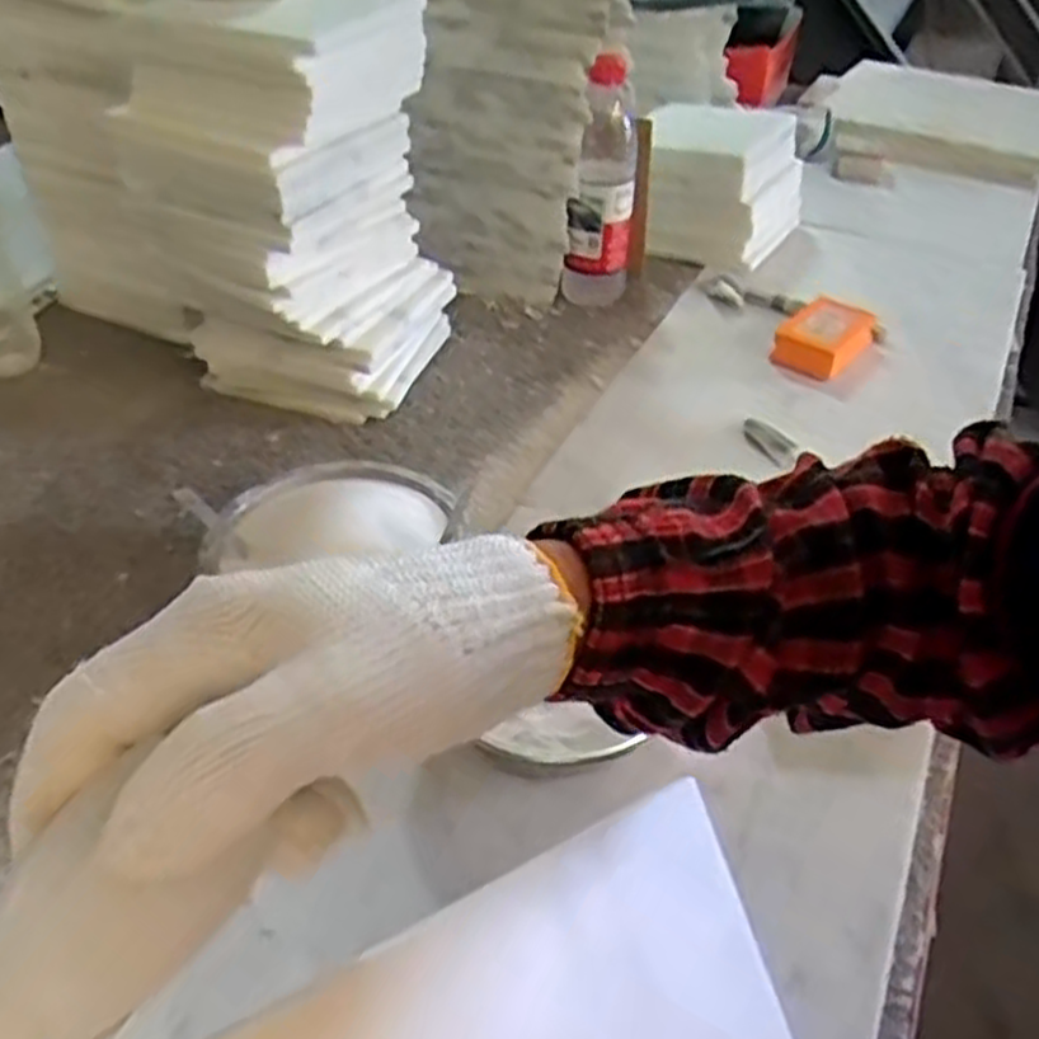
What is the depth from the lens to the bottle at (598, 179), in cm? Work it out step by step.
Opposite edges: (616, 51), (590, 307)
Actual size across the line of sight ≈ 24.5 cm
Size in pixels = sqrt((616 - 590)^2 + (307 - 51)^2) = 257 px
Focal length ≈ 1010 px
Distance from the camera = focal length * actual size / size in pixels = 1010 * 24.5 / 257 = 96.3 cm
